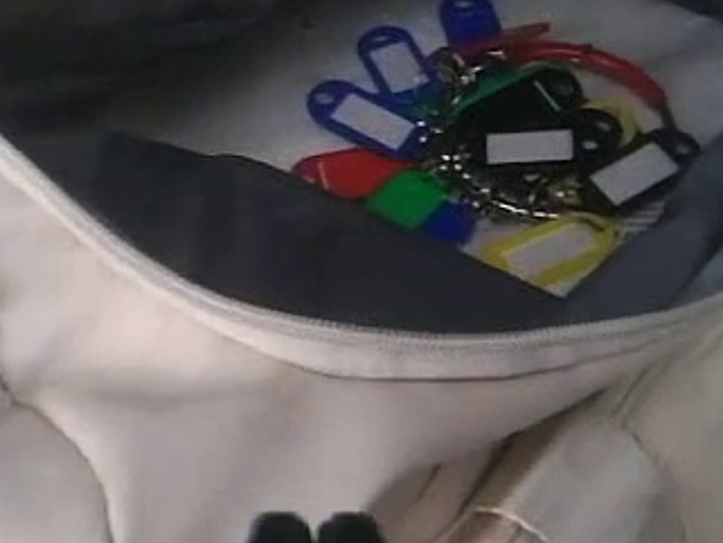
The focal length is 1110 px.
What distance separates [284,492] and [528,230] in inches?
7.55

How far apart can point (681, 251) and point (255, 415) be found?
0.109 metres

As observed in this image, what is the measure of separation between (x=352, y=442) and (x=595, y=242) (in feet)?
0.601

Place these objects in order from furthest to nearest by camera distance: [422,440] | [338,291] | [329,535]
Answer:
1. [338,291]
2. [422,440]
3. [329,535]

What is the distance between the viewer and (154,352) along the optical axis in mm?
209

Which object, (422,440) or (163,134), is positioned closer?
(422,440)

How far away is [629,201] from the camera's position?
14.54 inches

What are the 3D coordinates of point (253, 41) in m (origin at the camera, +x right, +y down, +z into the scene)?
(-0.042, -0.088, 0.426)

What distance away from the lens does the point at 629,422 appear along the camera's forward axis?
240 mm

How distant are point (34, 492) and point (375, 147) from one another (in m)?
0.228

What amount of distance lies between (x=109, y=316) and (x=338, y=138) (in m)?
0.196

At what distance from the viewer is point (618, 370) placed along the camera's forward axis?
223 millimetres

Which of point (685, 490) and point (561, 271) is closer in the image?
point (685, 490)

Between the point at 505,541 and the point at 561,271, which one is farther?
the point at 561,271

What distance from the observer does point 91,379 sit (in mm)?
209

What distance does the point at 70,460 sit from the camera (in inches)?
7.68

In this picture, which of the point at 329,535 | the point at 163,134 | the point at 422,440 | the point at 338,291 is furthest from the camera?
the point at 163,134

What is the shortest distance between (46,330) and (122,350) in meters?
0.021

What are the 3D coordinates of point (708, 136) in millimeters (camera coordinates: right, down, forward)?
(121, -47, 398)

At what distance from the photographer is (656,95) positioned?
1.350ft

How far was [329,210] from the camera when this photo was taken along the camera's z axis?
30.4cm

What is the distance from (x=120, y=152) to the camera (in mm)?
318

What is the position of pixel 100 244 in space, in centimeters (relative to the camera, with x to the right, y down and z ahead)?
(-5.3, -0.5, 22.1)
